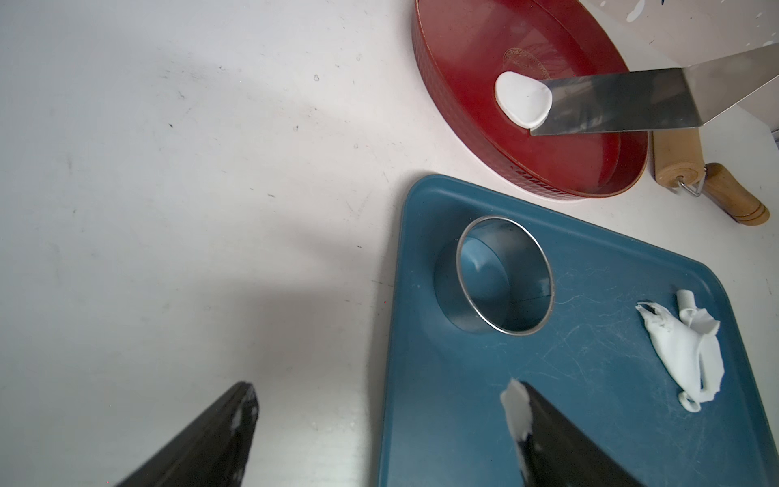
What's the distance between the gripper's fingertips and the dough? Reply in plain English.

Right now, the dough is 29.1 centimeters from the gripper tips.

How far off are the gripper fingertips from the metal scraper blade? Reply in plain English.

Distance from the fingertips to the metal scraper blade: 32.7 centimeters.

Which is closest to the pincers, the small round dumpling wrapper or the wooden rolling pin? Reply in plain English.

Given the small round dumpling wrapper and the wooden rolling pin, the closer one to the gripper is the small round dumpling wrapper.

